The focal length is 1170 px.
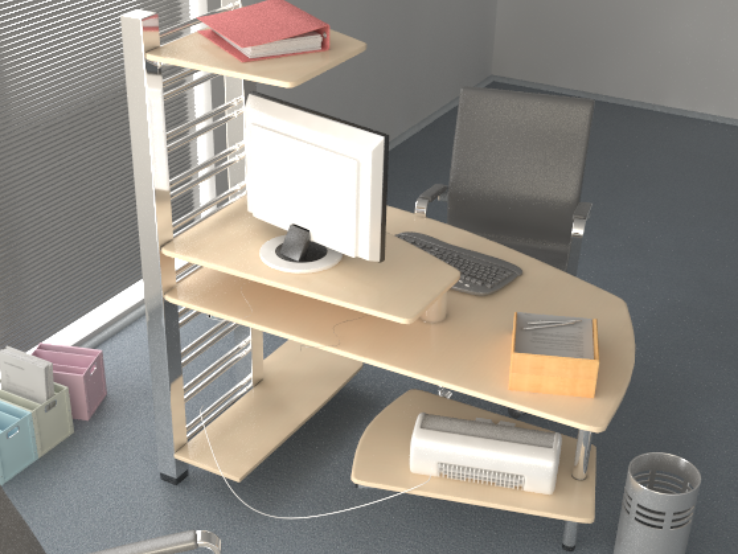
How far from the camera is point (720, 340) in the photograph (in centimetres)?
486

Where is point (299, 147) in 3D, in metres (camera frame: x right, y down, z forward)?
(-0.20, -0.36, 3.32)

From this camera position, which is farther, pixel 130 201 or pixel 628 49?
pixel 628 49

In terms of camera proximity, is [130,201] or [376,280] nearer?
[376,280]

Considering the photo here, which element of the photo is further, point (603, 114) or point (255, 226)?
point (603, 114)

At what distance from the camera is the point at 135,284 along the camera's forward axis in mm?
5060

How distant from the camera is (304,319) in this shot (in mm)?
3446

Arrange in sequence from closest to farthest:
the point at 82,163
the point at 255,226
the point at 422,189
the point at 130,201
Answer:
the point at 255,226, the point at 82,163, the point at 130,201, the point at 422,189

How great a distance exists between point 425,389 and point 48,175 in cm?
162

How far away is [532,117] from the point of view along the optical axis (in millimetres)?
4309

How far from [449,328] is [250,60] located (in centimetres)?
94

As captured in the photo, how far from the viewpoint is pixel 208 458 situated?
3.81 m

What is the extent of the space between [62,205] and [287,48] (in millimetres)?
1595

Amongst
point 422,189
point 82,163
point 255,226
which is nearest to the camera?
point 255,226

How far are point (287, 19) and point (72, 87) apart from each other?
1.36 metres

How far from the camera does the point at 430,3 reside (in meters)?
6.75

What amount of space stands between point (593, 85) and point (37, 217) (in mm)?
4232

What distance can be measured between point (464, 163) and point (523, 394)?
147cm

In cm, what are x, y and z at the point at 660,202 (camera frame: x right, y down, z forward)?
(149, -37, 610)

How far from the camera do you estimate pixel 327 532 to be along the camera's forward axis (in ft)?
12.2

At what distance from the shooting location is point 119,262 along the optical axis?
4868mm

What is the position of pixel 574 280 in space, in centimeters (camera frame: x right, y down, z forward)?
(64, 1, 371)

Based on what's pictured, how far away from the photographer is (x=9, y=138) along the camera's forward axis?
13.6 feet
